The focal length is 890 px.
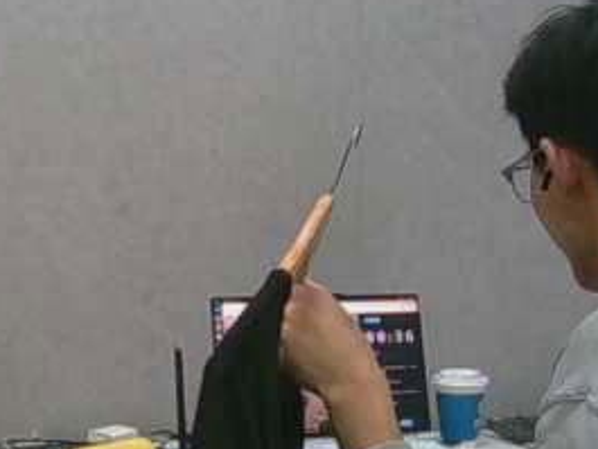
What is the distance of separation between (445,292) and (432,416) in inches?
9.17

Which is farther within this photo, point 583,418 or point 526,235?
point 526,235

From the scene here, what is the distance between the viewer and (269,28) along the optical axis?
1.586 meters

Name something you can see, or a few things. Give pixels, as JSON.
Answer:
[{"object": "black garment", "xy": [244, 443]}]

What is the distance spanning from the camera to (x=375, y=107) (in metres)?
1.623

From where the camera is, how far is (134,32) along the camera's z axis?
1535mm

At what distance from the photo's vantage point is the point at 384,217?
5.324 ft

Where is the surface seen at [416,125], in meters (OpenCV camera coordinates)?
(0.197, -0.168, 1.638)

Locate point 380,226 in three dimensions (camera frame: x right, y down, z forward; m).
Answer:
(0.138, 0.008, 1.620)

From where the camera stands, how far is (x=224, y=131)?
1565 millimetres

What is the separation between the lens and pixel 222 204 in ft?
5.123

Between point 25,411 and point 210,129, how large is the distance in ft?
1.926

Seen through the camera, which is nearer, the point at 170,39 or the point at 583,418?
the point at 583,418

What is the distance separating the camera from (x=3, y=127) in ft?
4.864

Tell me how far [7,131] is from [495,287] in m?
0.900

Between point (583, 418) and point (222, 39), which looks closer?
point (583, 418)

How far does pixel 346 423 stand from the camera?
75.8 centimetres

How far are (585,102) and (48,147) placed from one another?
966 millimetres
